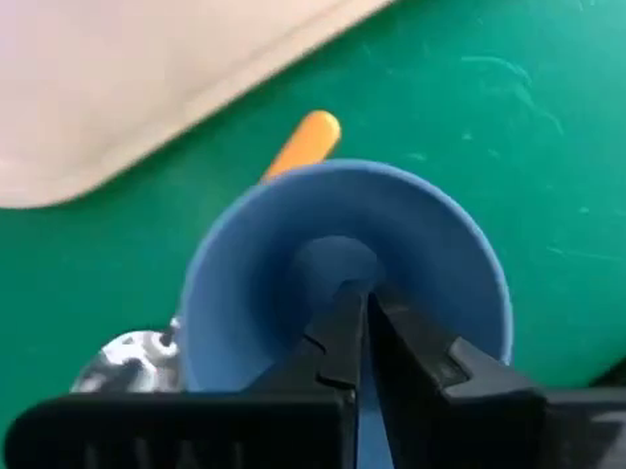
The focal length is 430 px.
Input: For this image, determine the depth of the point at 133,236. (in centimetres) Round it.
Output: Depth: 21 centimetres.
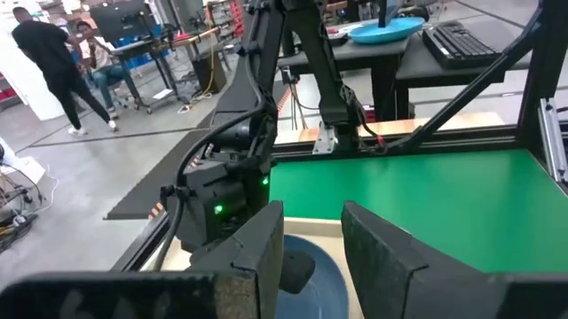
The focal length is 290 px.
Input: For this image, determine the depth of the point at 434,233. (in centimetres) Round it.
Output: Depth: 46 centimetres.
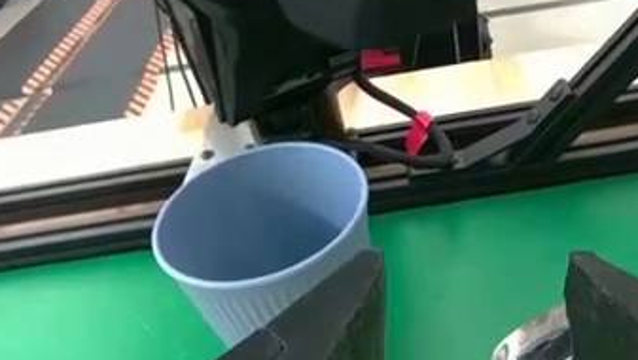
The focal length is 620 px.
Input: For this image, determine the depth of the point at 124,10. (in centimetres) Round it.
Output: Depth: 332 centimetres.
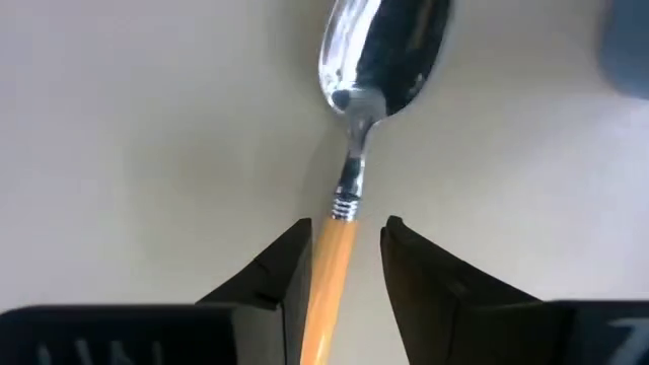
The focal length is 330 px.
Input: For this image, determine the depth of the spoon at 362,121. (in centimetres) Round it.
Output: Depth: 12 centimetres.
